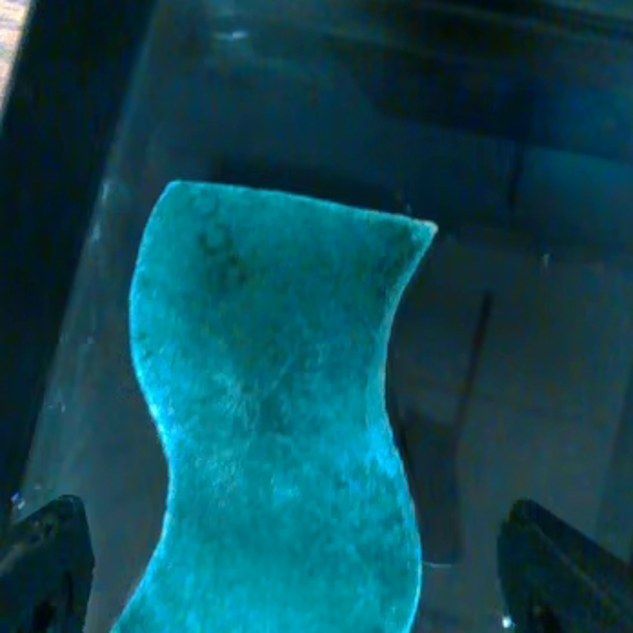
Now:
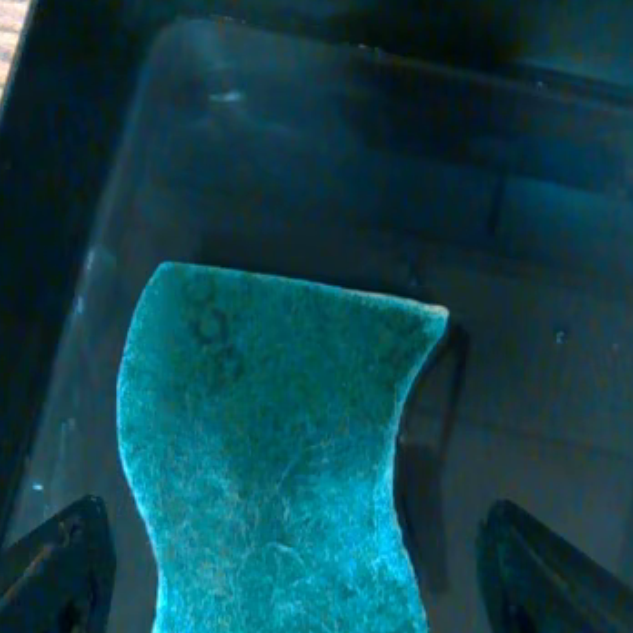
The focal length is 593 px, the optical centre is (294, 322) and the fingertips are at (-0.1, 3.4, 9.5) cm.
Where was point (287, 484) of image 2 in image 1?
[285, 381]
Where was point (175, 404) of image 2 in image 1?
[183, 311]
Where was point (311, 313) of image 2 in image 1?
[308, 225]
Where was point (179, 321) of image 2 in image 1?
[186, 234]
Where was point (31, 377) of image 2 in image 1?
[52, 297]
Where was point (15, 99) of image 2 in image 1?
[34, 28]
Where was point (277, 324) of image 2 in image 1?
[276, 235]
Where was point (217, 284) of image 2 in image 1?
[221, 199]
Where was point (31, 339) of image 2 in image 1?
[52, 261]
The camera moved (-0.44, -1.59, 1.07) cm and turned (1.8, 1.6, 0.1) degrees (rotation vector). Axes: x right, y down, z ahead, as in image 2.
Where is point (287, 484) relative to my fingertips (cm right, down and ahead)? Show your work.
In image 1: (285, 381)
Lens distortion: small
Corrected for the turn = (285, 381) rotated by (-1.8, -1.6, -0.1) degrees = (268, 400)
Shift in y = 400 - 484 = -84 px
Pixels from centre = 400 - 322 = 78 px
Depth = (focal length * move down - pixels from centre * move ahead) / shift = (593 * (-1.59) - 78 * 1.07) / (-84) = (-942.87 - 83.46) / (-84) = -1026.33 / (-84) = 12.2 cm
Right of the camera = (x - centre x) * depth / focal length = (287 - 294) * 12.2 / 593 = -0.1 cm
Down from the camera = (y - centre y) * depth / focal length = (484 - 322) * 12.2 / 593 = 3.3 cm
Offset = (right, down, depth) - fingertips = (-0.1, 3.3, 12.2) - (-0.1, 3.4, 9.5) = (0.0, -0.1, 2.7) cm
Between the fingers? no
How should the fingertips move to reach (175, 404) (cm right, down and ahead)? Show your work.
In image 1: (183, 311)
Lens distortion: small
Corrected for the turn = (183, 311) rotated by (-1.8, -1.6, -0.1) degrees = (166, 330)
Shift in y = 330 - 404 = -74 px
Pixels from centre = 330 - 322 = 8 px
Depth = (focal length * move down - pixels from centre * move ahead) / shift = (593 * (-1.59) - 8 * 1.07) / (-74) = (-942.87 - 8.56) / (-74) = -951.43 / (-74) = 12.9 cm
Right of the camera = (x - centre x) * depth / focal length = (175 - 294) * 12.9 / 593 = -2.6 cm
Down from the camera = (y - centre y) * depth / focal length = (404 - 322) * 12.9 / 593 = 1.8 cm
Offset = (right, down, depth) - fingertips = (-2.6, 1.8, 12.9) - (-0.1, 3.4, 9.5) = (-2.5, -1.6, 3.4) cm
Between the fingers? no
